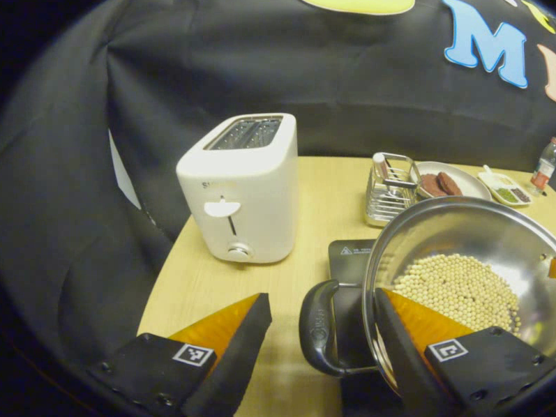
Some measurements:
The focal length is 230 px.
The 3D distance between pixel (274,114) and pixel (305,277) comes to 28.8 cm.
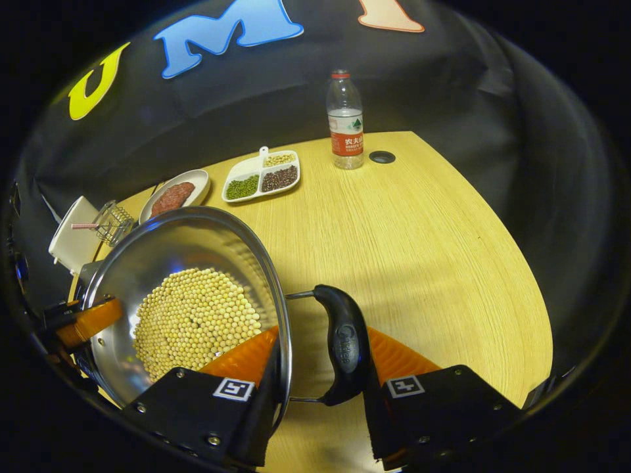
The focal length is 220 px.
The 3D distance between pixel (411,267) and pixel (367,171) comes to 22.9 cm.
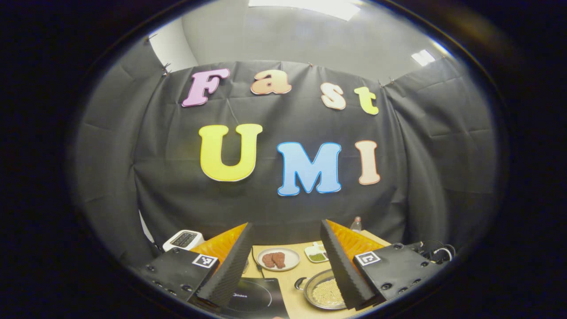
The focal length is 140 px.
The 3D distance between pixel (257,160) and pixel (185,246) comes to 60.9 cm.
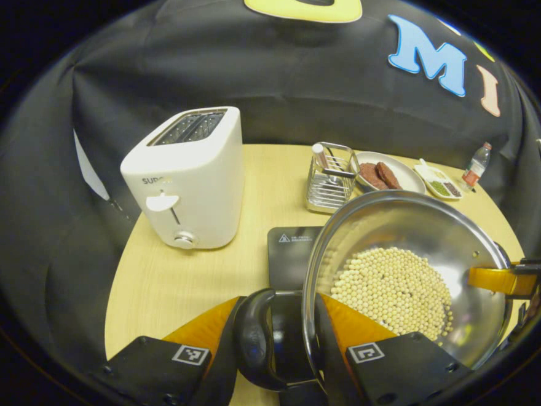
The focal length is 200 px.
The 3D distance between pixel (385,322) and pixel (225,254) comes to 23.6 cm.
